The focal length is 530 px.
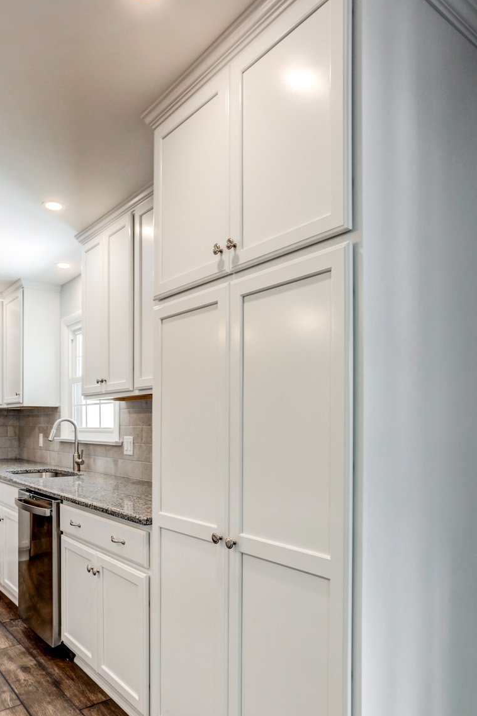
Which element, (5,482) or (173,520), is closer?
(173,520)

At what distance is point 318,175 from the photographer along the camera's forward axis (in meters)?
1.39

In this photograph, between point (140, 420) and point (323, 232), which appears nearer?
point (323, 232)

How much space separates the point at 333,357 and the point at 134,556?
1.27 meters

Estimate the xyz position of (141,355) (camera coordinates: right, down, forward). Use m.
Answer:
(-0.50, -0.01, 2.70)

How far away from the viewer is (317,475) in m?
1.33

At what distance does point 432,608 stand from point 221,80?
5.60 ft

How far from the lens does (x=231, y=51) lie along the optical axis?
67.8 inches

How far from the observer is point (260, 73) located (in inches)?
63.0

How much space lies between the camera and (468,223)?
66.3 inches

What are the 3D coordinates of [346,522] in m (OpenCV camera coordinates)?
(0.25, 0.39, 1.24)

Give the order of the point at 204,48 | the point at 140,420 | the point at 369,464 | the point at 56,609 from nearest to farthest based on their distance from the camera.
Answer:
the point at 369,464 → the point at 204,48 → the point at 56,609 → the point at 140,420

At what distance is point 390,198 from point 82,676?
2543 mm

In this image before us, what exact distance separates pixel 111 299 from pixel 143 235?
0.43 m

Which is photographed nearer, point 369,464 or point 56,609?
point 369,464

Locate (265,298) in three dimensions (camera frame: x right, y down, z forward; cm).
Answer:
(7, -17, 154)

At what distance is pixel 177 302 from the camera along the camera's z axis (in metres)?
1.90

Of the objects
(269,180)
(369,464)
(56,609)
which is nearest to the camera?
(369,464)

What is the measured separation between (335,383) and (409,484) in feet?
1.13

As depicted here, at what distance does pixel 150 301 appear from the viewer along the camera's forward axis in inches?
105

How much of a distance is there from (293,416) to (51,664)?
2180 mm

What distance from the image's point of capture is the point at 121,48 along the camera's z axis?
1.79 meters

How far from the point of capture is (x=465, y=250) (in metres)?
1.66
